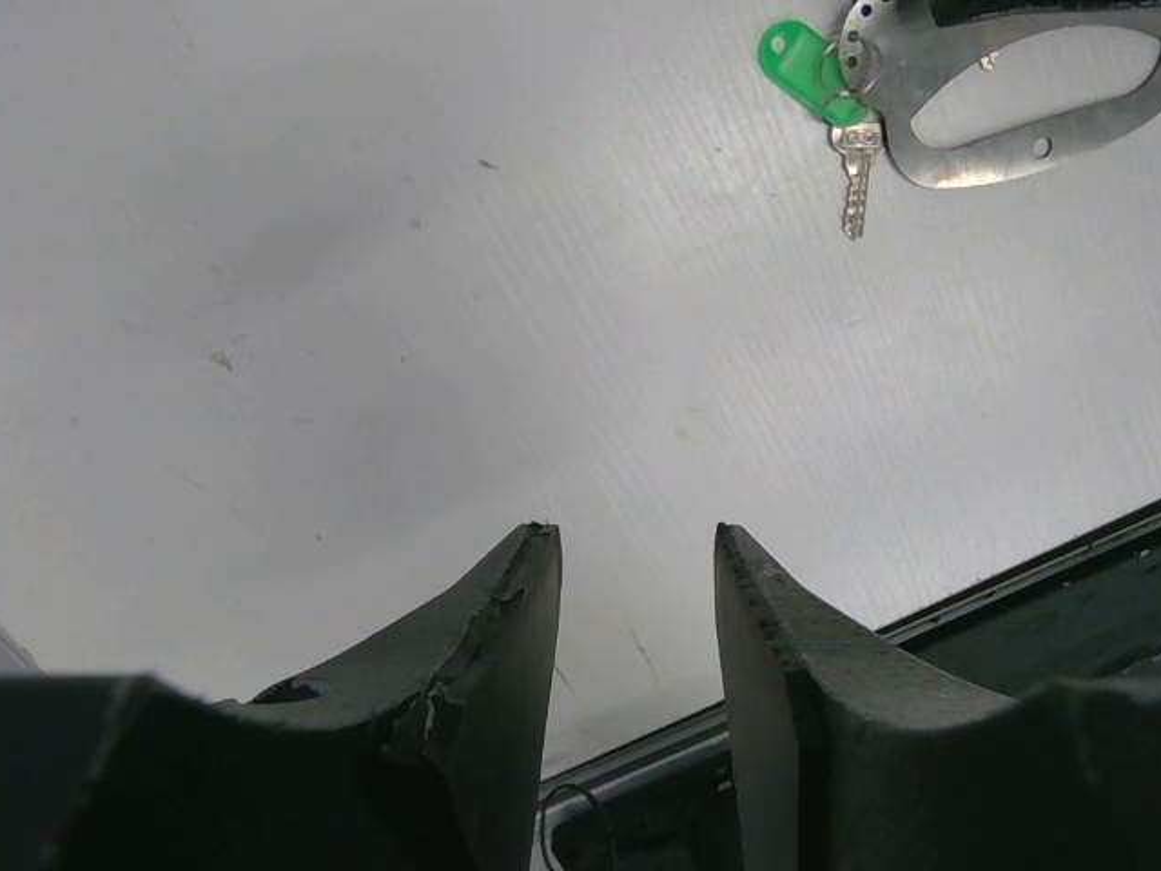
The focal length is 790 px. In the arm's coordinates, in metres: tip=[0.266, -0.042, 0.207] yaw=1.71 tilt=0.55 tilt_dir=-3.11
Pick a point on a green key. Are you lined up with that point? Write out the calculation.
Green key: pixel (800, 68)
Going straight down, the gripper lands at: (610, 338)
Error right in the picture ≈ 0.072 m
Error up in the picture ≈ 0.103 m
Picture right, in the arm's axes = (cos(yaw), sin(yaw)) = (cos(1.71), sin(1.71)) = (-0.139, 0.990)
Picture up, in the arm's axes = (-sin(yaw), cos(yaw)) = (-0.990, -0.139)
Move = error right × picture right + error up × picture up = 0.072 × (-0.139, 0.990) + 0.103 × (-0.990, -0.139) = (-0.112, 0.057) m
New position = tip + move = (0.266, -0.042) + (-0.112, 0.057) = (0.154, 0.015) m
Distance to move = √((-0.112)² + 0.057²) = 0.126 m
Lined up (within 0.02 m)? 0.126 ≥ 0.02, so no
